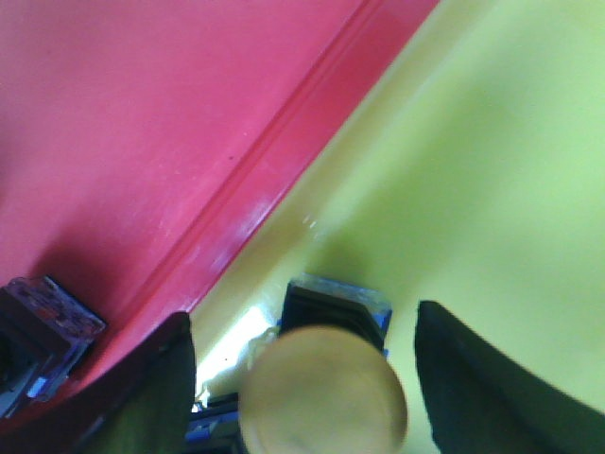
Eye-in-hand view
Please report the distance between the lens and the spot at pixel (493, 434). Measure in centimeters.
7.4 centimetres.
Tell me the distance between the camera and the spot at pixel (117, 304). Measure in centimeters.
18.6 centimetres.
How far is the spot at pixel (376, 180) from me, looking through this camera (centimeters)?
17.4 centimetres.
